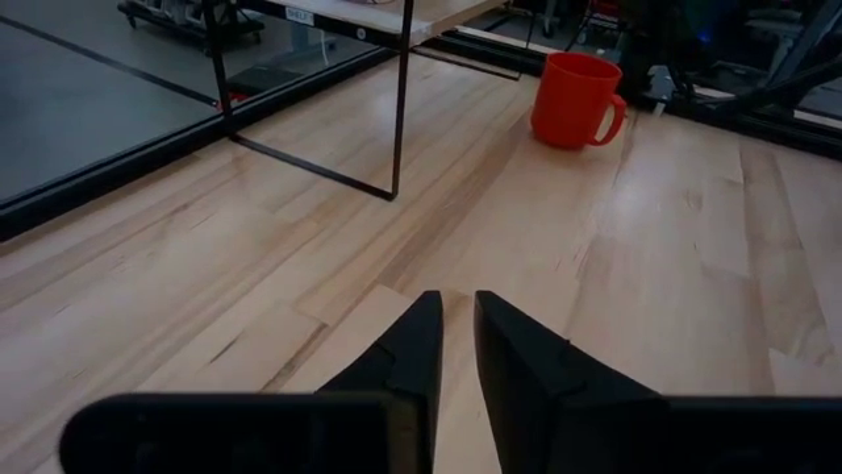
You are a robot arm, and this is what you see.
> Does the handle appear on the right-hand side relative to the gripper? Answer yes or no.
yes
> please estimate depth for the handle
458mm
